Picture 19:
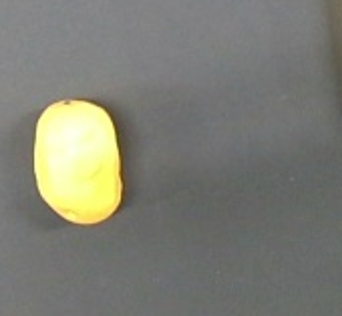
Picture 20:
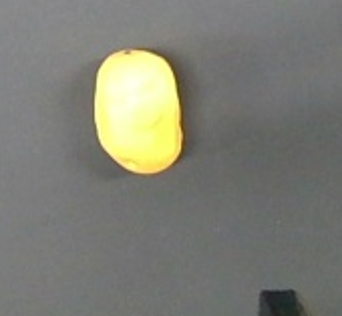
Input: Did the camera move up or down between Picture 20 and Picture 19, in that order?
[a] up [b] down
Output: [a]
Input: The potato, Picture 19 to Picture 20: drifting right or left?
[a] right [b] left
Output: [a]
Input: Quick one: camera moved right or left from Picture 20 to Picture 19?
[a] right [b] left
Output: [a]
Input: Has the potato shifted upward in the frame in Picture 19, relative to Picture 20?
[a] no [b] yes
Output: [a]
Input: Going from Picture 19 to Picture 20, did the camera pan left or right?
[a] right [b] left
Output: [b]
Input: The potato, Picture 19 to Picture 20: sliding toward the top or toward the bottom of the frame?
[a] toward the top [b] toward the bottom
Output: [a]
